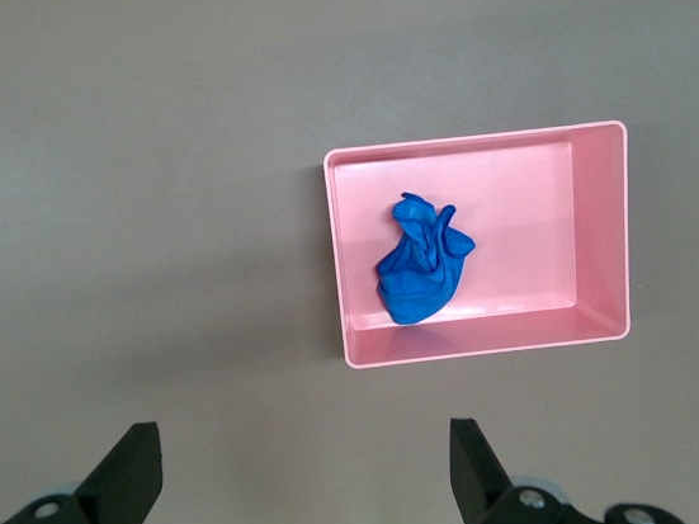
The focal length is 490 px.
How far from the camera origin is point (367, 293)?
0.642 metres

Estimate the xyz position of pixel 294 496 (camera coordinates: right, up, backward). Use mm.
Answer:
(-76, -328, -688)

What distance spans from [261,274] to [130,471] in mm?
506

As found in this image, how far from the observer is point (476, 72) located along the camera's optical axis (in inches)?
23.29

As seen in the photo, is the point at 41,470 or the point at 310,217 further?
the point at 41,470

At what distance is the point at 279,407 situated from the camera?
663 millimetres

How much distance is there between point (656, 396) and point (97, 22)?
2.841ft

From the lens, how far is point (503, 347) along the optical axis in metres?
0.565

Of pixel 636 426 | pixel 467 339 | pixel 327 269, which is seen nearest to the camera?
pixel 467 339

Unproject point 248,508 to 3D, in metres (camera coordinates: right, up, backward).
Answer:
(-0.142, -0.345, -0.689)

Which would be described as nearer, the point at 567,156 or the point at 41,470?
the point at 567,156

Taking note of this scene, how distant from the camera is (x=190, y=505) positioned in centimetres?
68.6

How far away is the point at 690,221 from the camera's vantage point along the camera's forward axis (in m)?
0.634

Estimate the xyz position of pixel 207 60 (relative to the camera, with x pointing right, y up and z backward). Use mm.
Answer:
(-171, 242, -578)

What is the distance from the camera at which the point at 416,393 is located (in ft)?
2.186

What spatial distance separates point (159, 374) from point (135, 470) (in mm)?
561

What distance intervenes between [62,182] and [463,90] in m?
0.509

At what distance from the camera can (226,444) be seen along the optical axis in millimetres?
670

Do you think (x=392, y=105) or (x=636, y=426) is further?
(x=636, y=426)

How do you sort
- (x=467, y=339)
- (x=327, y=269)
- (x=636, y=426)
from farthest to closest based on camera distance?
(x=636, y=426) > (x=327, y=269) > (x=467, y=339)

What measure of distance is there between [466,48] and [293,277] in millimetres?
351

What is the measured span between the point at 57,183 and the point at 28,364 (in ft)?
0.809

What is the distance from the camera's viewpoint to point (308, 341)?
2.125ft
